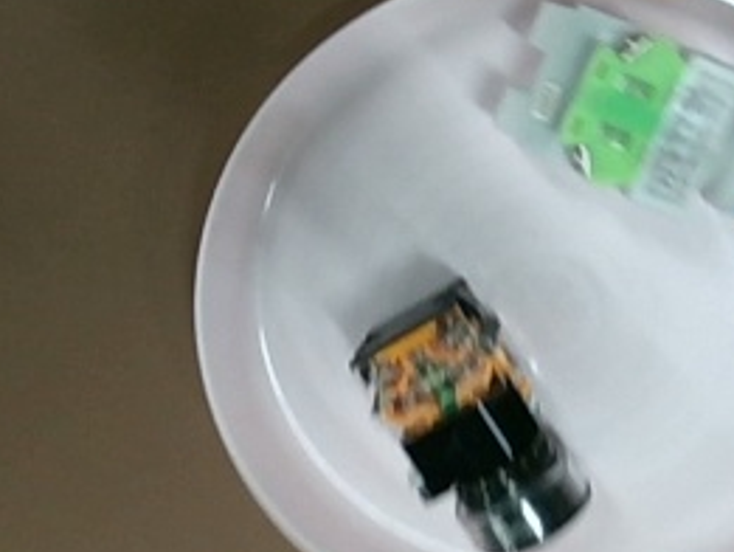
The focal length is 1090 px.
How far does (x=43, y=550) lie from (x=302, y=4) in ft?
0.61

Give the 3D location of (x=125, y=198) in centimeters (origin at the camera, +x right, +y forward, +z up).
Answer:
(-6.8, 30.3, 2.2)

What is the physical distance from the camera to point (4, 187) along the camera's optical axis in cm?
30.6

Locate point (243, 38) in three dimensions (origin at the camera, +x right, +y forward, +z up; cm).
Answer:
(-3.3, 28.6, 6.3)

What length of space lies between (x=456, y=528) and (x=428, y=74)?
12.9cm

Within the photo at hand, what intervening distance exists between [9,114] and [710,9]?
0.18m

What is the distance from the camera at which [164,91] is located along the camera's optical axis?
0.29 meters

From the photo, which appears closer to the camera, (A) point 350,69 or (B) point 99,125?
(A) point 350,69

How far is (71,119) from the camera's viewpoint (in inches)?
11.73

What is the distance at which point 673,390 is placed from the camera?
0.969ft

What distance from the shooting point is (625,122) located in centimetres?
25.1

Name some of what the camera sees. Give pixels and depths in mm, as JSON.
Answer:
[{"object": "green switch", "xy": [665, 125], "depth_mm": 250}, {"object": "plate", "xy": [327, 237], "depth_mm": 296}, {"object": "orange switch", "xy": [468, 415], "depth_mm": 276}]

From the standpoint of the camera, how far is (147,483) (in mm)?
326

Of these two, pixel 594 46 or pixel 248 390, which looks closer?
pixel 594 46

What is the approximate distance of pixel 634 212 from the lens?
0.28m

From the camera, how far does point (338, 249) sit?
0.973 feet

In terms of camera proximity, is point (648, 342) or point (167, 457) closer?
point (648, 342)

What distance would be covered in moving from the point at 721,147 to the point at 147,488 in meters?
0.19
